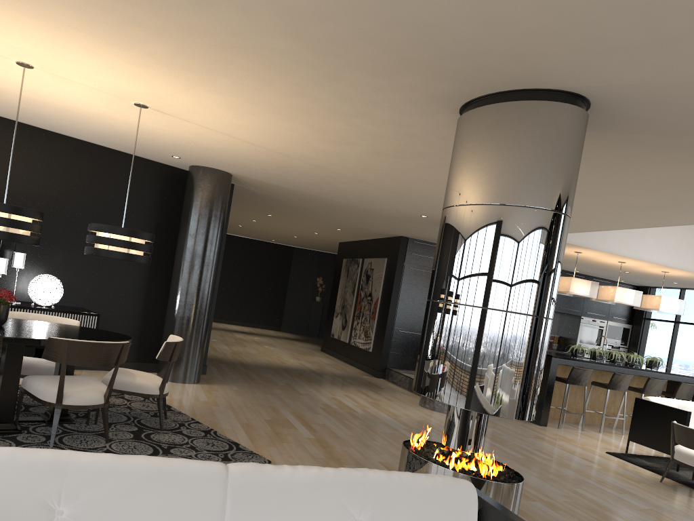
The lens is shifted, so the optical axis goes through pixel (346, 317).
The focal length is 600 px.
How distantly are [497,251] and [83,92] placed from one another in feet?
12.3

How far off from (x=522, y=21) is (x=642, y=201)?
3.49m

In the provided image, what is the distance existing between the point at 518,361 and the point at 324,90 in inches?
84.7

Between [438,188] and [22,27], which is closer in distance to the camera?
[22,27]

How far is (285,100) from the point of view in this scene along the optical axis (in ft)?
14.1

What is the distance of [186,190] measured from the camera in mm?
7578

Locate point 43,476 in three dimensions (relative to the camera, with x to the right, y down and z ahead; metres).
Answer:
(-0.90, 0.47, 1.77)

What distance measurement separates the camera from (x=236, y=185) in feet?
28.1

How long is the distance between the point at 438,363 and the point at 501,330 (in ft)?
1.48

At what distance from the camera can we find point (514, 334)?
334 centimetres

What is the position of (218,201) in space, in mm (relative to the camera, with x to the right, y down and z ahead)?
(-1622, -1473, 7556)

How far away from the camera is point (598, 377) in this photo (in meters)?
9.92

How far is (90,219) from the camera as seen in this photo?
723cm

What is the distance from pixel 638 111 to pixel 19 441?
4590mm

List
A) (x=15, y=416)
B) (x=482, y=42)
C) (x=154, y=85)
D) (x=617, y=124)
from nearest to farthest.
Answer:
(x=482, y=42), (x=617, y=124), (x=154, y=85), (x=15, y=416)

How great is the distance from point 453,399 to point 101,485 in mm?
2167

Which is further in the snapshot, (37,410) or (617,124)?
(37,410)

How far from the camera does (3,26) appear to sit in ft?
12.3

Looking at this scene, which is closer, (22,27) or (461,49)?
(461,49)

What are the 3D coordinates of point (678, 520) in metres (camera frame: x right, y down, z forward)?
(2.83, 1.73, 5.12)

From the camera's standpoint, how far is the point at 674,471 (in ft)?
23.3

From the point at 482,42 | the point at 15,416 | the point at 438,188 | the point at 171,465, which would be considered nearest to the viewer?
the point at 171,465

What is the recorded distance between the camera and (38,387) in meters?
4.38
